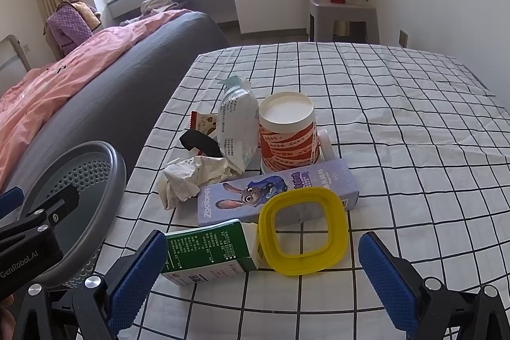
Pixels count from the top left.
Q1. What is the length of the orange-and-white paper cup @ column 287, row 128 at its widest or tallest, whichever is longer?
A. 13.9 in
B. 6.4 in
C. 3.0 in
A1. C

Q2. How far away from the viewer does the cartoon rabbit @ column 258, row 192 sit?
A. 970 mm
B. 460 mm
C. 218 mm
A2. C

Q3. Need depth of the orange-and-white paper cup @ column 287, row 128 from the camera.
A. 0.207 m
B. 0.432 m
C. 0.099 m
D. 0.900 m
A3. A

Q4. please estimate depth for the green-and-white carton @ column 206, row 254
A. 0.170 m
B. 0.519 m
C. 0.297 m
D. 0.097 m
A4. A

